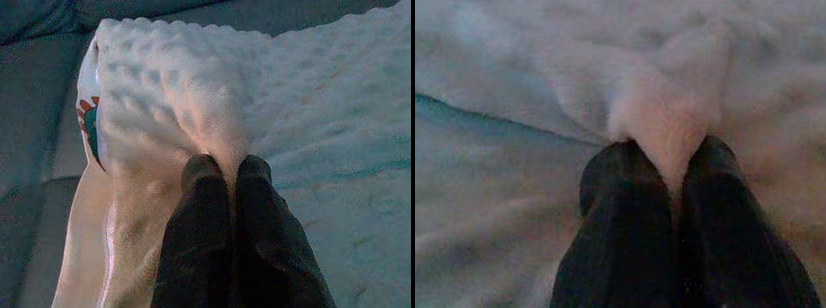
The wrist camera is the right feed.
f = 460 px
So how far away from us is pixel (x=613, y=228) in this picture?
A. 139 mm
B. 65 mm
B. 65 mm
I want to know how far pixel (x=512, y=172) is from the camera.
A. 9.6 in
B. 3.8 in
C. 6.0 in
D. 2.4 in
B. 3.8 in
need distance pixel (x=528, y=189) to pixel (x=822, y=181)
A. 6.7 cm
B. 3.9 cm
A. 6.7 cm
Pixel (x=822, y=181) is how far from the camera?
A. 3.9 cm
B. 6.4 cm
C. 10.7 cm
C. 10.7 cm
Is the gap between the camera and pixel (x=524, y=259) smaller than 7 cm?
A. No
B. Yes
A. No
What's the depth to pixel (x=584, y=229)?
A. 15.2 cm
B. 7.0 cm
B. 7.0 cm
